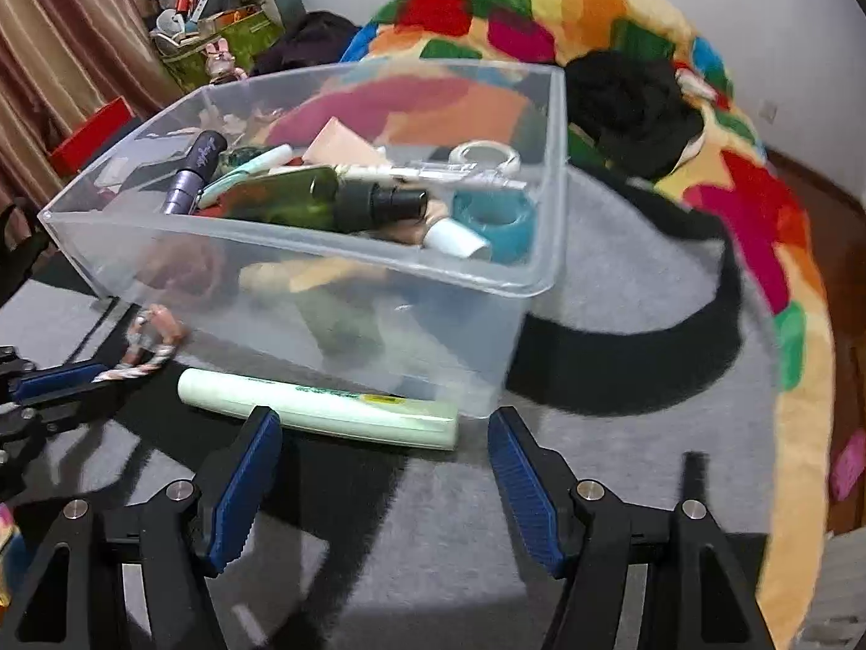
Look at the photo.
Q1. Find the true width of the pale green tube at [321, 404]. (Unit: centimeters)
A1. 1.5 cm.

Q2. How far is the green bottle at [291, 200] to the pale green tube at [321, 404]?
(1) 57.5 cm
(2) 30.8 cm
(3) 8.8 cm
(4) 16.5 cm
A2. (3) 8.8 cm

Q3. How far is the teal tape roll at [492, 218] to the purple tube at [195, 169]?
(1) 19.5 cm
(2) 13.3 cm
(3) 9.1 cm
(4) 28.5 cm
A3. (1) 19.5 cm

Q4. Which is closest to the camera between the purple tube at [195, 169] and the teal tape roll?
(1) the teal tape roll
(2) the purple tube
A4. (1) the teal tape roll

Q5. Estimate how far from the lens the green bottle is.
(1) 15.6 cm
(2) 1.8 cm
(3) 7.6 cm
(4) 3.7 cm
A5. (1) 15.6 cm

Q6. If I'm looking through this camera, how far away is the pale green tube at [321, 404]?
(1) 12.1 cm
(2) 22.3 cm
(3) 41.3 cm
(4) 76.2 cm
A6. (1) 12.1 cm

